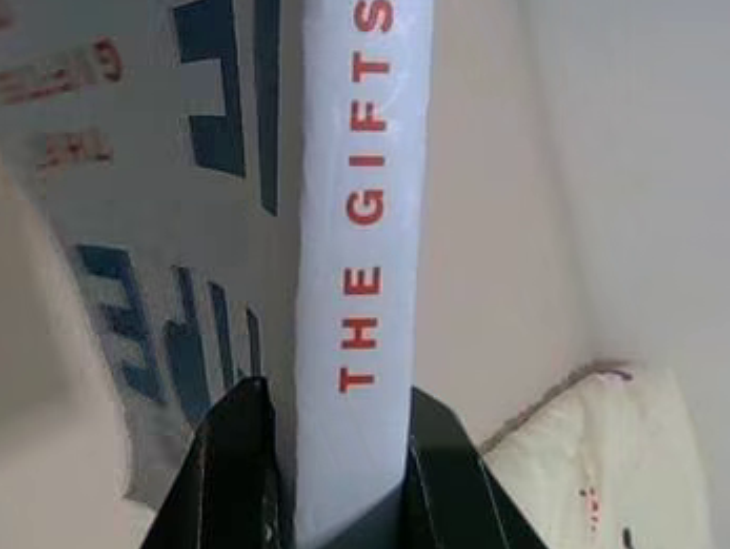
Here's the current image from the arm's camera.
1. How far does the camera sit from the spot at pixel [325, 463]?
Its depth is about 0.074 meters.
2. quick q: the spot at pixel [160, 51] farther from cam than the spot at pixel [192, 489]? Answer yes or no.
yes
3. Check which of the spot at pixel [188, 371] and the spot at pixel [188, 503] is farther from the camera.
Farther: the spot at pixel [188, 371]
4. Can you tell how far the spot at pixel [352, 417] is from the camera?
Somewhere near 0.074 meters.
5. From the camera, how far is the spot at pixel [409, 87]?
Around 0.070 meters.
6. Please determine how far apart the spot at pixel [160, 51] and the spot at pixel [325, 463] are.
About 0.080 meters apart.
7. Measure the spot at pixel [192, 489] to the spot at pixel [409, 87], straight line.
Estimated: 0.039 meters.
